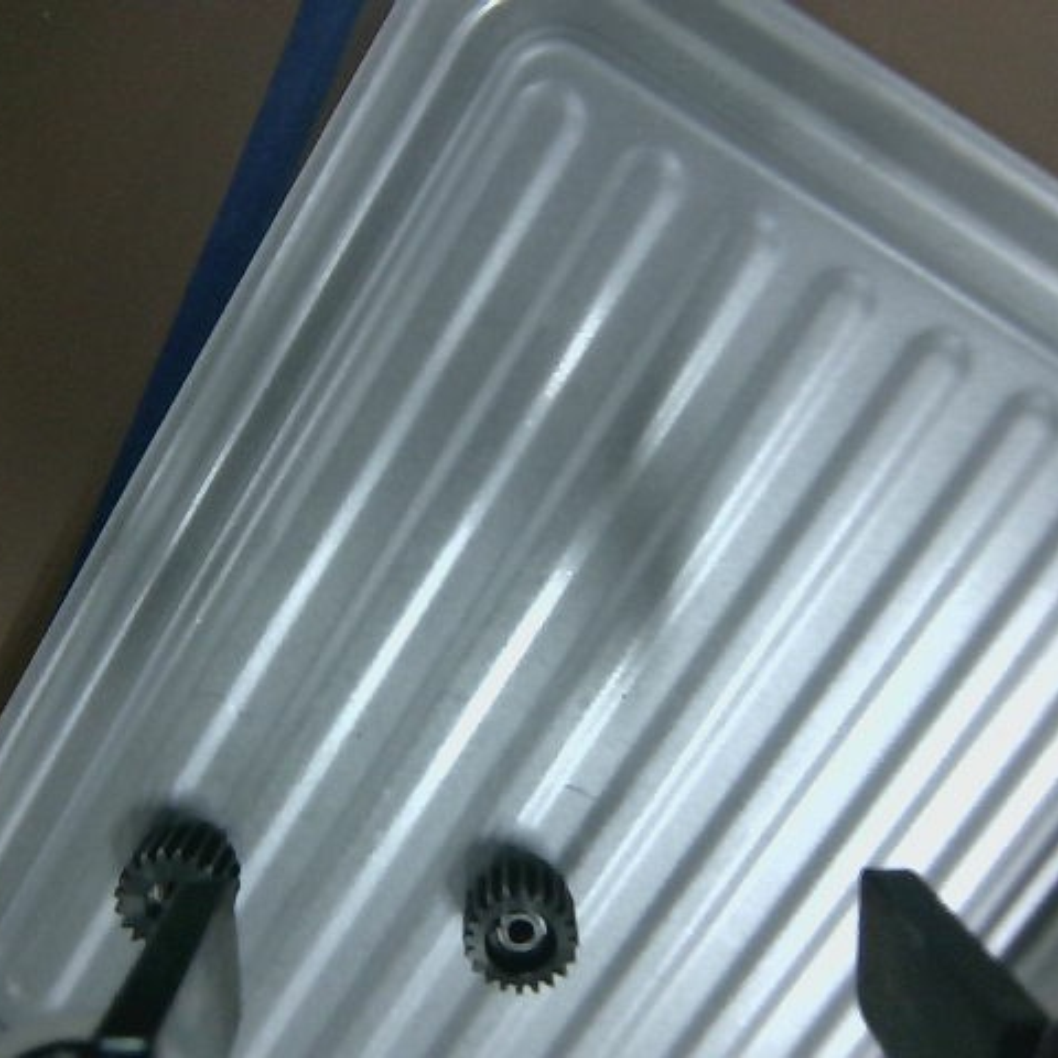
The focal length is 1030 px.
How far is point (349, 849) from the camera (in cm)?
20.1
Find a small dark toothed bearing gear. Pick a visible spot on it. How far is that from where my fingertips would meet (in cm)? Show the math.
Where the fingertips would meet: pixel (540, 898), depth ≈ 16.0 cm
Small dark toothed bearing gear: pixel (521, 926), depth ≈ 19.7 cm
Ahead = object depth − fingertip depth = 19.7 − 16.0 = 3.7 cm
Right of the fingertips ≈ -0.1 cm
Down from the fingertips ≈ 1.9 cm
Straight-line distance = √(ahead² + right² + down²) = √(3.7² + (-0.1)² + 1.9²) = 4.2 cm
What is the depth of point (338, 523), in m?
0.191
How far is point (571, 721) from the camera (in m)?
0.195
